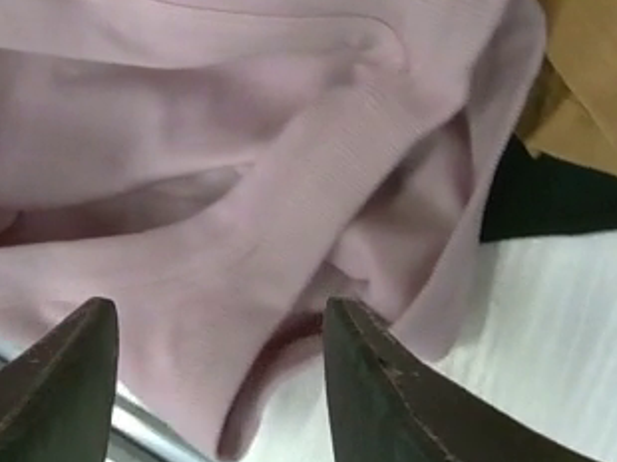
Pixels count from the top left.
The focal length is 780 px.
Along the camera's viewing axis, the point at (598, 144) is 25 cm out.
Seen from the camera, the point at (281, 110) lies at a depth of 30 cm.
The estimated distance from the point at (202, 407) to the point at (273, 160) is 9 cm.
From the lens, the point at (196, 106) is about 31 cm away.
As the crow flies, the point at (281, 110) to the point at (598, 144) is 11 cm.
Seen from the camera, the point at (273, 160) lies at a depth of 29 cm.
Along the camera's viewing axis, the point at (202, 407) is 28 cm out.
